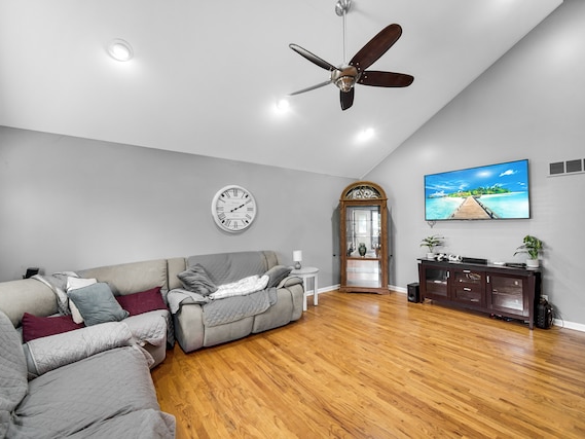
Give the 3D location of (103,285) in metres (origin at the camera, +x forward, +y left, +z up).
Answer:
(2.40, 1.81, -0.63)

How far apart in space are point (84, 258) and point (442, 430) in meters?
3.65

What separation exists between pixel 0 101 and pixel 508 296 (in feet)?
19.6

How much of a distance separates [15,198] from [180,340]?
217cm

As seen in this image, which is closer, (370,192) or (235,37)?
(235,37)

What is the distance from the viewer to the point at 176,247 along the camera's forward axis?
3.37 m

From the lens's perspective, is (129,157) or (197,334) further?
(129,157)

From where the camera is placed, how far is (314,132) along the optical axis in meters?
3.80

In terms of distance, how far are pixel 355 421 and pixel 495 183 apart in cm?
368

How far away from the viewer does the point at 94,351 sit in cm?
175

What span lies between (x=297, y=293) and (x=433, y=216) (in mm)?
2730

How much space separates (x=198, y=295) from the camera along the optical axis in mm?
2832

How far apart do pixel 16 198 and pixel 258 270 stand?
2.74m

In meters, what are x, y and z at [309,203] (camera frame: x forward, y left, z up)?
(4.72, -0.35, 0.32)

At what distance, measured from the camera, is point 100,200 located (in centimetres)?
291

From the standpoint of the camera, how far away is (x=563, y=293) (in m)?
3.01

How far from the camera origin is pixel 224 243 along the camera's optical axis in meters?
3.76

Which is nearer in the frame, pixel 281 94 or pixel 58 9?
pixel 58 9

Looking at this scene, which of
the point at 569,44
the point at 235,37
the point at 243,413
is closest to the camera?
the point at 243,413

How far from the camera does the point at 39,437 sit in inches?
41.3

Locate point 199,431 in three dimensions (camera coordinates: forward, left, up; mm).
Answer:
(1611, 598, -1377)

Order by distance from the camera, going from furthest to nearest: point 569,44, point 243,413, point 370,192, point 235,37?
point 370,192 > point 569,44 > point 235,37 > point 243,413

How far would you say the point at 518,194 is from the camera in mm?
3315
